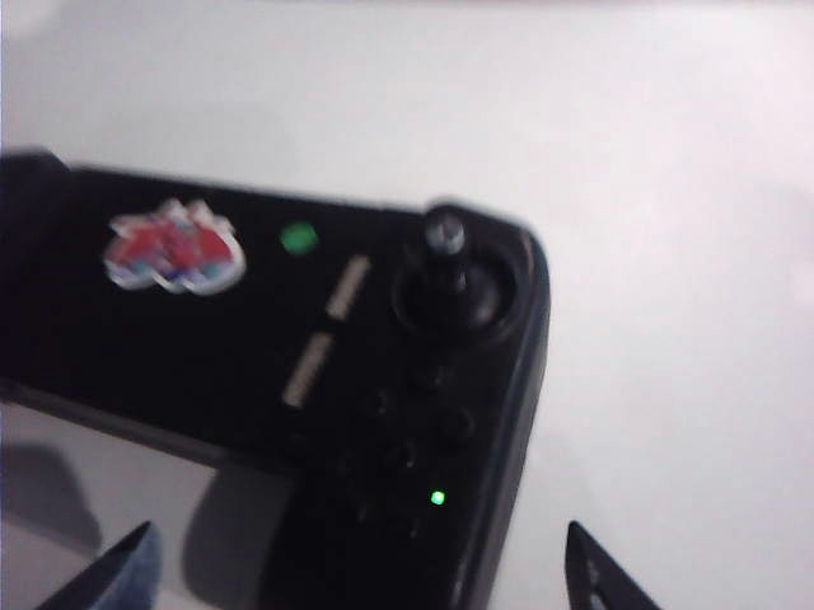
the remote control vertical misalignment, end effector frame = 0.2 centimeters up.
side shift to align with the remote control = 0.8 centimeters left.
